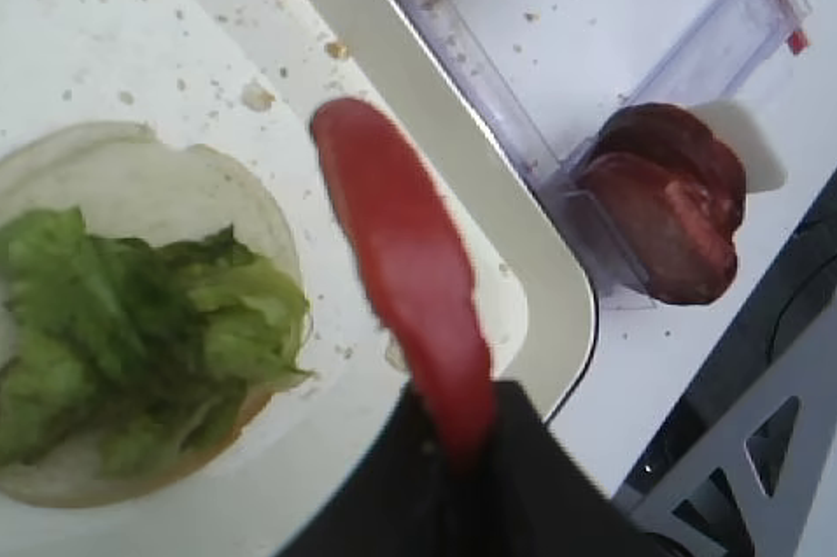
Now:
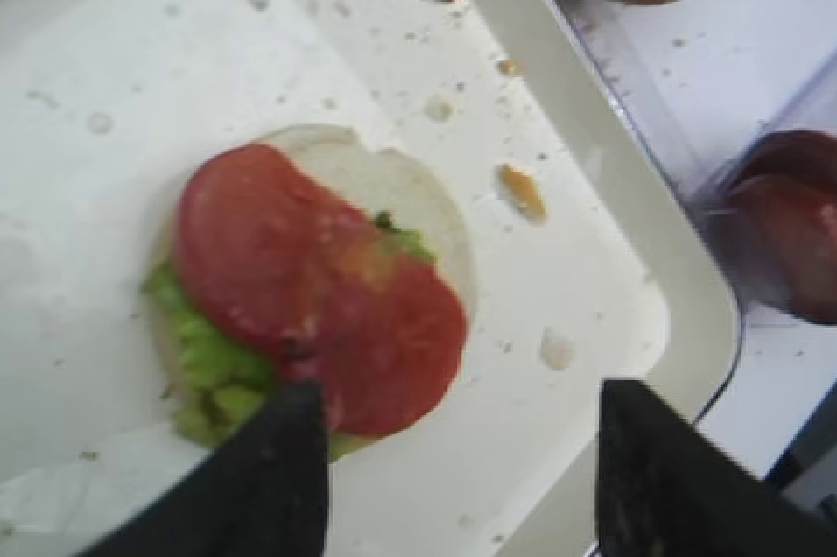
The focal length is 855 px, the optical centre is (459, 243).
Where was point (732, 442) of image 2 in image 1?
[603, 427]
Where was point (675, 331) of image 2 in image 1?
[536, 320]
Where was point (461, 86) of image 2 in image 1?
[284, 71]
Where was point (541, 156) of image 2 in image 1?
hidden
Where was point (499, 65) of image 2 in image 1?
[328, 47]
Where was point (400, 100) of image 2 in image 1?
[212, 90]
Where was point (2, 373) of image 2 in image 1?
out of view
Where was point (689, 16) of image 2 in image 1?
out of view
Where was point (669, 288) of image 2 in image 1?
[528, 275]
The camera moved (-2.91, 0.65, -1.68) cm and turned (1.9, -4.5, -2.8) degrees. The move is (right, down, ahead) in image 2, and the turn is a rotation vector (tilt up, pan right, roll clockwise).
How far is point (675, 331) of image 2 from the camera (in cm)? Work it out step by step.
Same point in image 1: (536, 320)
Lens distortion: small
Corrected for the turn = (536, 320) rotated by (-1.9, 4.5, 2.8) degrees = (600, 355)
Parallax in x = 600 − 675 = -75 px
Pixels from centre = 600 − 459 = 141 px
Depth = (focal length × move right − pixels from centre × move ahead) ÷ parallax = (855 × (-2.91) − 141 × (-1.68)) ÷ (-75) = (-2488.05 − (-236.88)) ÷ (-75) = -2251.17 ÷ (-75) = 30.0 cm
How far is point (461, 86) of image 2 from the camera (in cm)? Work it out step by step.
Same point in image 1: (284, 71)
Lens distortion: small
Corrected for the turn = (284, 71) rotated by (-1.9, 4.5, 2.8) degrees = (362, 96)
Parallax in x = 362 − 461 = -99 px
Pixels from centre = 362 − 459 = -97 px
Depth = (focal length × move right − pixels from centre × move ahead) ÷ parallax = (855 × (-2.91) − (-97) × (-1.68)) ÷ (-99) = (-2488.05 − 162.96) ÷ (-99) = -2651.01 ÷ (-99) = 26.8 cm
